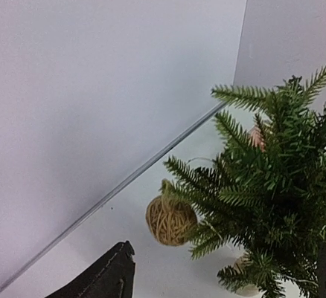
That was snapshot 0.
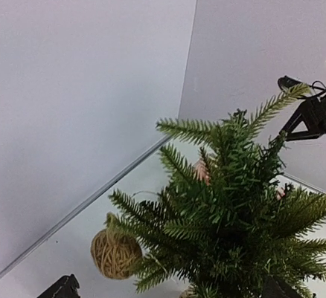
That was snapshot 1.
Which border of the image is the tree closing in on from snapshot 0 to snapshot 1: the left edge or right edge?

Left edge

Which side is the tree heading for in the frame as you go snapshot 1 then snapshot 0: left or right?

Right

